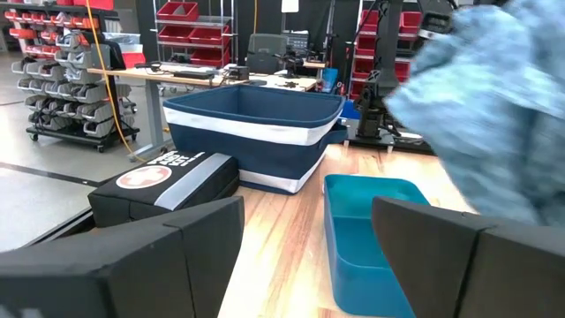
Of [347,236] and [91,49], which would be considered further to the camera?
[91,49]

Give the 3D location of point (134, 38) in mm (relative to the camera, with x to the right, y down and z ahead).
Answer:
(-1254, -1027, 2363)

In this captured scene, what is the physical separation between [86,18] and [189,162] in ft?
8.21

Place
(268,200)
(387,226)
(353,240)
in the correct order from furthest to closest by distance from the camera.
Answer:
(268,200)
(353,240)
(387,226)

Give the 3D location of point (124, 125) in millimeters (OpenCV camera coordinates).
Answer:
(-1499, -333, 2646)

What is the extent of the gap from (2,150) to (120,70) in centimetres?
127.6

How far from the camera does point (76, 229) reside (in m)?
0.34

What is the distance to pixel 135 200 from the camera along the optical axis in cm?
32.7

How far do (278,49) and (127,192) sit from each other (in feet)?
8.62

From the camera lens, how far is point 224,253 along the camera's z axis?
0.09 m

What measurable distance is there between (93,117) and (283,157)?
99.76 inches

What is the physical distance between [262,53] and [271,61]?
0.458 ft

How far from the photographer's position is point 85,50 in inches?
87.02

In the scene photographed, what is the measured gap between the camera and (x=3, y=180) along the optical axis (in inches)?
77.13

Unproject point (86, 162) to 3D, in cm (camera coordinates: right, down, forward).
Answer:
(-159.7, 0.4, 227.3)

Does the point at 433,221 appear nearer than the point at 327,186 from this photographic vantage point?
Yes

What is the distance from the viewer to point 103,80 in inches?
95.29

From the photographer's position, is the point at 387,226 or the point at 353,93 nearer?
the point at 387,226

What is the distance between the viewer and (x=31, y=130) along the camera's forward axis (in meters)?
2.50

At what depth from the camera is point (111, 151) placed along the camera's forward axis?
8.170 feet

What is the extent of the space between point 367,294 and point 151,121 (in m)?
2.70

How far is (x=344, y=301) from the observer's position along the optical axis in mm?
271

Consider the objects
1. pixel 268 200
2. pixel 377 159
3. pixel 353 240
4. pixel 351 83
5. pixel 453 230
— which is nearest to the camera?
pixel 453 230
